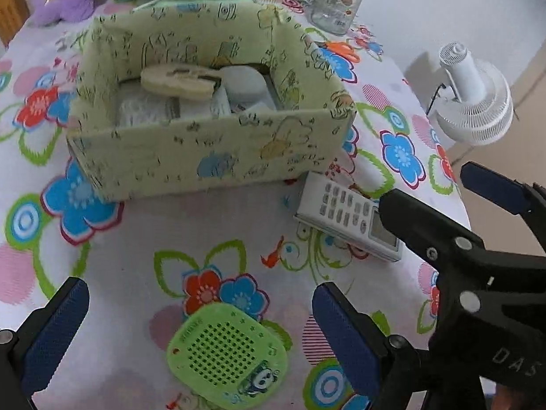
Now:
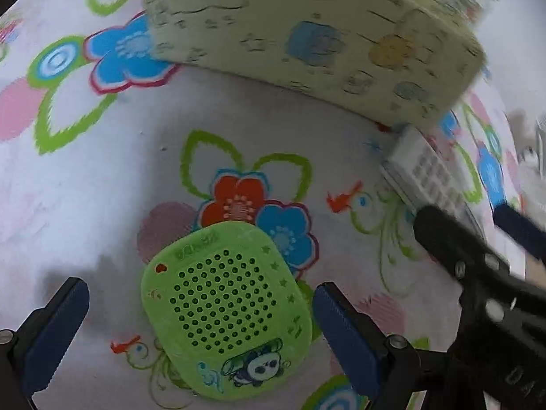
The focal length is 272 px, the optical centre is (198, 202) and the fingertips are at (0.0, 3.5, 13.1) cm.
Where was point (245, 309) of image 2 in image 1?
[236, 352]
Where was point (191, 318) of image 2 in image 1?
[206, 370]
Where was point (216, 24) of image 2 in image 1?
[143, 177]
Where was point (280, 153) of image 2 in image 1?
[219, 244]
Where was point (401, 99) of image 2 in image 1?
[294, 163]
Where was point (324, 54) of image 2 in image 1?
[225, 168]
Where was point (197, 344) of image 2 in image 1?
[216, 383]
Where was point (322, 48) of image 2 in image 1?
[223, 166]
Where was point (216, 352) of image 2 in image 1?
[230, 383]
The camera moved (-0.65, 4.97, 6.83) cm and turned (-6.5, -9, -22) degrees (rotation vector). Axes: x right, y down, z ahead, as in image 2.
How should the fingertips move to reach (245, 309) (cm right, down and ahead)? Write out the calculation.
Same point in image 1: (236, 352)
Lens distortion: too large to triangulate
Depth by eye ≈ 12.4 cm
Right of the camera ≈ 2.3 cm
Down from the camera ≈ 5.2 cm
From the fingertips = (right, down, depth) - fingertips = (2.3, 5.2, 12.4) - (0.0, 3.5, 13.1) = (2.3, 1.7, -0.7) cm
Would closing now pinch that exact spot? maybe
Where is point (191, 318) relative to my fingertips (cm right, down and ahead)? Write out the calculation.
Same point in image 1: (206, 370)
Lens distortion: too large to triangulate
Depth by eye ≈ 12.2 cm
Right of the camera ≈ -0.4 cm
Down from the camera ≈ 5.6 cm
From the fingertips = (right, down, depth) - fingertips = (-0.4, 5.6, 12.2) - (0.0, 3.5, 13.1) = (-0.4, 2.1, -0.9) cm
Would closing now pinch that exact spot? maybe
